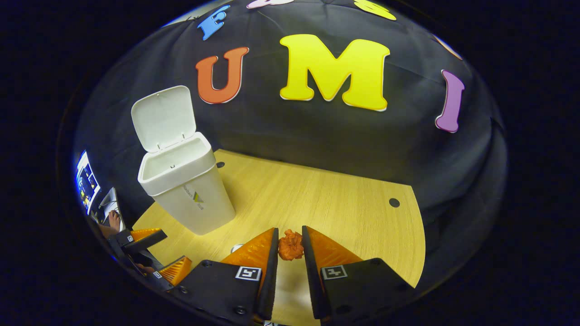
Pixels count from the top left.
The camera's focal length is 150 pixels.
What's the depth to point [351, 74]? 33.6 cm
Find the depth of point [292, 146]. 60.5 cm
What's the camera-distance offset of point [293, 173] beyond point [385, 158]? 14.6 cm
